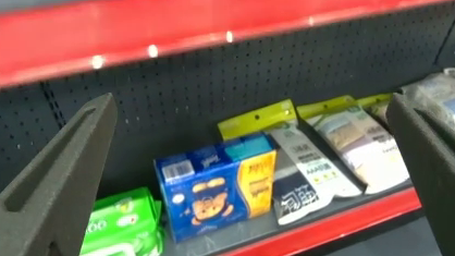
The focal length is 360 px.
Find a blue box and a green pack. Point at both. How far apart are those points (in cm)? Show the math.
Blue box: at (217, 179), depth: about 47.5 cm
Green pack: at (124, 234), depth: about 45.3 cm
Difference across the image: about 13.6 cm
Depth difference = 47.5 - 45.3 = 2.2 cm
Distance = sqrt(difference across the image^2 + depth difference^2) = sqrt(13.6^2 + 2.2^2) = 13.8 cm
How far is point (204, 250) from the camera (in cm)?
53.9
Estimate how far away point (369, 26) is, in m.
0.698
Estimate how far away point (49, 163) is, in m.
0.094
